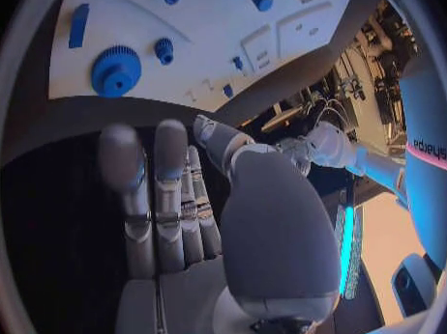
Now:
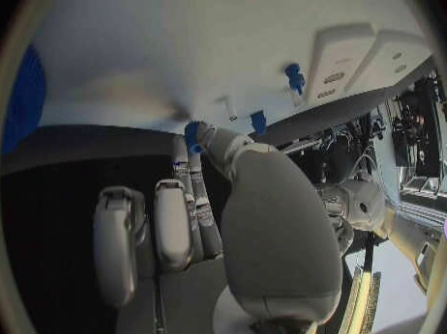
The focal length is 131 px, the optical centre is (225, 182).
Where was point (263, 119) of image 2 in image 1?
[231, 89]
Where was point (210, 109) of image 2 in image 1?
[199, 88]
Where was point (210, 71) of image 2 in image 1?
[198, 70]
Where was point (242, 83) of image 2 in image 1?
[212, 72]
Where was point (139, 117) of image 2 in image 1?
[166, 95]
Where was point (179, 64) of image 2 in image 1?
[186, 69]
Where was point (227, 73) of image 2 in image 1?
[205, 69]
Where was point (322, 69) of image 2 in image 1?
[251, 54]
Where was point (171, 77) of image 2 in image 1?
[183, 75]
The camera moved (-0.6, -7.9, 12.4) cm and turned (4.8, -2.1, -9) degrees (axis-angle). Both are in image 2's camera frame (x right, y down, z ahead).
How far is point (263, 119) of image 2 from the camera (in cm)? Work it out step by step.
In image 1: (231, 89)
Lens distortion: too large to triangulate
Depth ≈ 16.9 cm
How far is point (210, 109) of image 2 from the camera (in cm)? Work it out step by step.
In image 1: (199, 88)
Lens distortion: too large to triangulate
Depth ≈ 12.9 cm
